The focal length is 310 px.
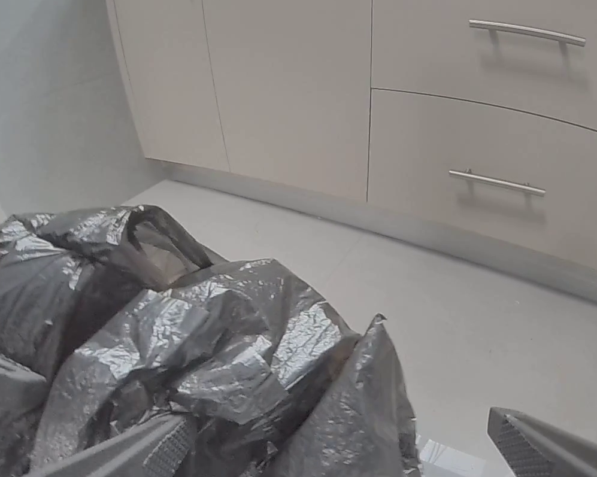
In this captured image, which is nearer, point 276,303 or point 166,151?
point 276,303

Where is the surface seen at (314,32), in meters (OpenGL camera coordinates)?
(0.019, 0.350, -0.476)

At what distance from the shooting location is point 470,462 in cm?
29.8

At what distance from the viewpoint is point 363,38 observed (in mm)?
438

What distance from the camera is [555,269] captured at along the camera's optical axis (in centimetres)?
48.6

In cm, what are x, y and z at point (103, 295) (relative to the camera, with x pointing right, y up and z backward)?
(-6.2, -1.7, -8.9)

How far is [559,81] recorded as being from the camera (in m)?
0.306

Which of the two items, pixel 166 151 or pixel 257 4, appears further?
pixel 166 151

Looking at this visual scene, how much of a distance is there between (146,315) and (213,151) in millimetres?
764

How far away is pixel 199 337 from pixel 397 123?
1.630 feet

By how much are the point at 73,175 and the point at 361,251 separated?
2.767 ft

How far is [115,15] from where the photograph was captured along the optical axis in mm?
713

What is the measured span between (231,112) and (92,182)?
0.527 metres

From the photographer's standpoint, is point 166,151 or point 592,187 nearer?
point 592,187

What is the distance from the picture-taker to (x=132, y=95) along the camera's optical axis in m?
0.858

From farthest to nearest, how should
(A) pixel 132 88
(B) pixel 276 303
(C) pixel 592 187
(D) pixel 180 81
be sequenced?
(A) pixel 132 88, (D) pixel 180 81, (C) pixel 592 187, (B) pixel 276 303

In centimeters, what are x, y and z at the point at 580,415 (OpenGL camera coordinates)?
(41.5, -26.1, -30.2)

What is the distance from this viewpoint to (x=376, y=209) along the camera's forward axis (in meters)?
0.668

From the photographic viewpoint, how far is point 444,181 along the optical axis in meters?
0.490

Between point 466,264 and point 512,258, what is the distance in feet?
0.318

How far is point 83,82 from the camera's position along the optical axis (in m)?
0.746

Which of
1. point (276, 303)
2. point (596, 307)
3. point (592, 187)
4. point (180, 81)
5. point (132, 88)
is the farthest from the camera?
point (132, 88)

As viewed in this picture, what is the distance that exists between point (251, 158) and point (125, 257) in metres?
0.663
